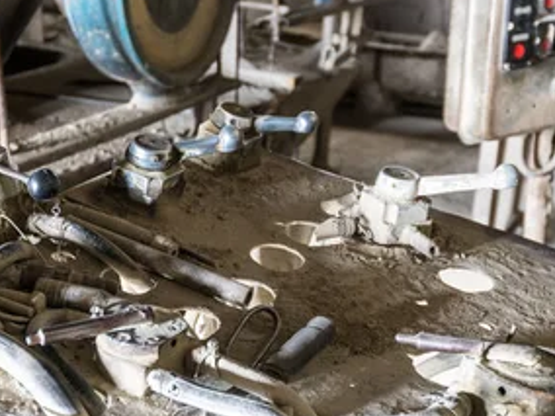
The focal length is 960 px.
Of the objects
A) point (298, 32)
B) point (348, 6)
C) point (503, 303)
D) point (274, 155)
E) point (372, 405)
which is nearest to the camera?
point (372, 405)

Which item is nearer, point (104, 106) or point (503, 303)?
point (503, 303)

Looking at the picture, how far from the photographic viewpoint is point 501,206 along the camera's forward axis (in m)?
3.24

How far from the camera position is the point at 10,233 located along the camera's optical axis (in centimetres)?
102

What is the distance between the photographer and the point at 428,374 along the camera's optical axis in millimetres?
942

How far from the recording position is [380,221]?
1.20 meters

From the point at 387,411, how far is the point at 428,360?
0.08m

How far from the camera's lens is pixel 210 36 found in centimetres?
263

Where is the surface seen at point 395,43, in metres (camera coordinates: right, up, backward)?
(0.59, 0.82, -4.92)

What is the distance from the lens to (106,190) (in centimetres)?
124

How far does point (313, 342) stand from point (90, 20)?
1459 millimetres

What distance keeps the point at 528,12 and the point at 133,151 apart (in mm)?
1115

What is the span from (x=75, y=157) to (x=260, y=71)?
1.10 metres

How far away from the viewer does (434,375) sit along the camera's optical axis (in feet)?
3.08

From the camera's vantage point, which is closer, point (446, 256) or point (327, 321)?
point (327, 321)

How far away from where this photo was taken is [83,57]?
136 inches

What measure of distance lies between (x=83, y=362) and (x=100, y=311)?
5 centimetres

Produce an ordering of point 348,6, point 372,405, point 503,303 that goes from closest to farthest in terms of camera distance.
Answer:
point 372,405 → point 503,303 → point 348,6

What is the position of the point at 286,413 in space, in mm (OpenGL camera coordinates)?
(8, -174, -803)

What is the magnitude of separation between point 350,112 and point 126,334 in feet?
13.6

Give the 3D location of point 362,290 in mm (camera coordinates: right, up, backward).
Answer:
(98, -95, -1105)

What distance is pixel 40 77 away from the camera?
10.2 feet

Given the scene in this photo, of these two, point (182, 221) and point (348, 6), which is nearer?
point (182, 221)
